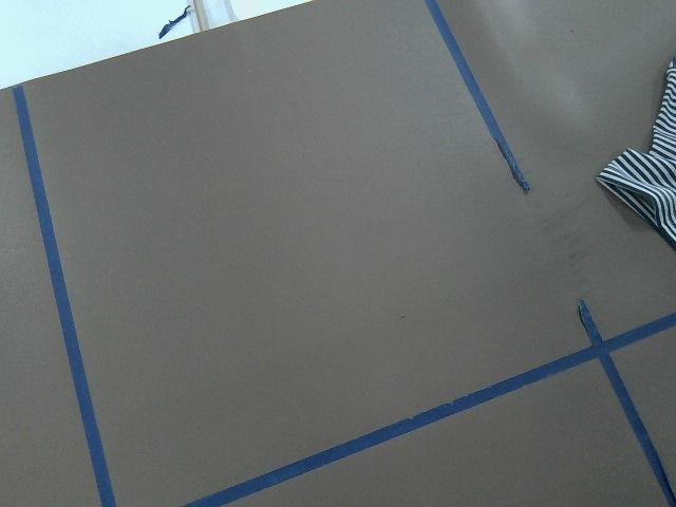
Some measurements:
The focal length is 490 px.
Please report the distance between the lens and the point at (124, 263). 41.0cm
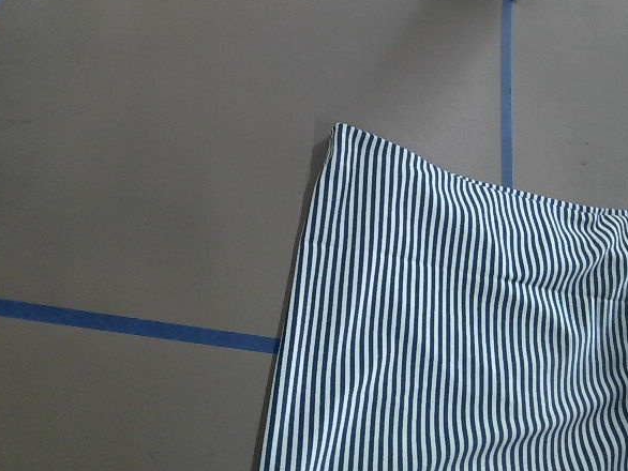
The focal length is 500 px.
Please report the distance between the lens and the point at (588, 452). 34.3cm
